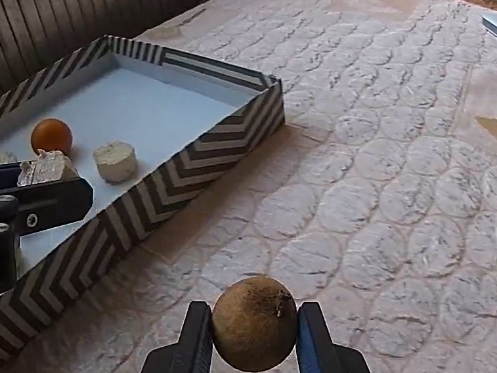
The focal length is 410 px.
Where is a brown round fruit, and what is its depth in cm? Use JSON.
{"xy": [255, 314], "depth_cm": 10.6}
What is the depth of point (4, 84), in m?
0.443
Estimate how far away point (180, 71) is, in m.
0.322
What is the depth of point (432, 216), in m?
0.213
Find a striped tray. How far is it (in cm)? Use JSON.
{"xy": [40, 296], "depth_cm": 17.8}
